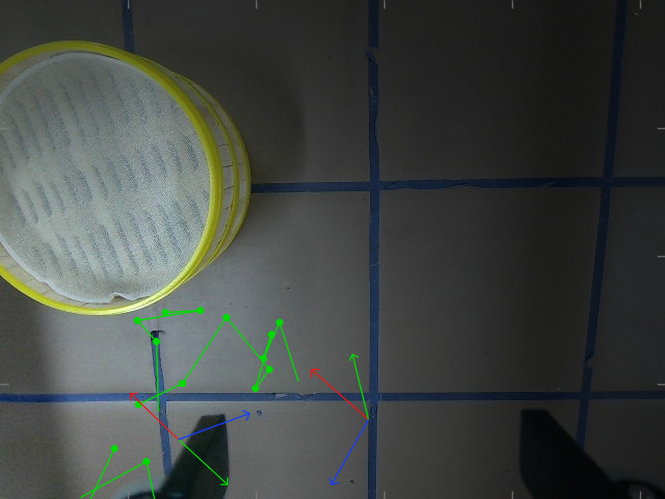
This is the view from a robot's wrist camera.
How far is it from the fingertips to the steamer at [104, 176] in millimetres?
350 millimeters.
